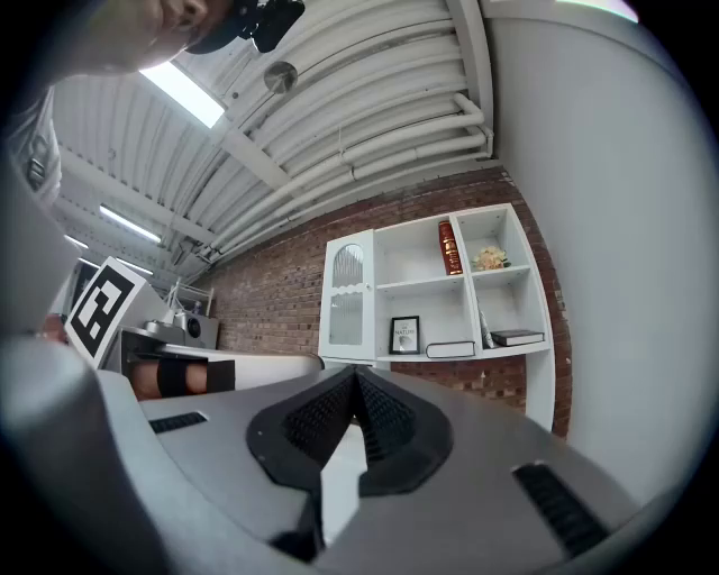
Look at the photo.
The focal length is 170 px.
**Question:** Nearer to camera: the shelf at pixel (x=434, y=288), or the spot at (x=297, y=215)?
**Answer:** It's the shelf at pixel (x=434, y=288).

**Question:** The spot at (x=365, y=228) and the spot at (x=217, y=384): which of them is farther from the lens?
**Answer:** It's the spot at (x=365, y=228).

**Question:** How far away from the viewer does the spot at (x=209, y=304) sit? Use meters.
**Answer:** 2.33 m from the camera.

**Question:** What's the depth to the spot at (x=315, y=286)? Use meters.
**Answer:** About 1.37 m from the camera.

**Question:** From this vantage point, how far off is the spot at (x=335, y=313)? Use meters.
**Answer:** Close to 0.82 m.

**Question:** In the actual world, the spot at (x=335, y=313) is how far from the shelf at pixel (x=434, y=288)? Use meters.
**Answer:** My estimate is 0.49 m.

**Question:** Find the depth of the spot at (x=379, y=202). Use meters.
**Answer:** Depth: 1.35 m.

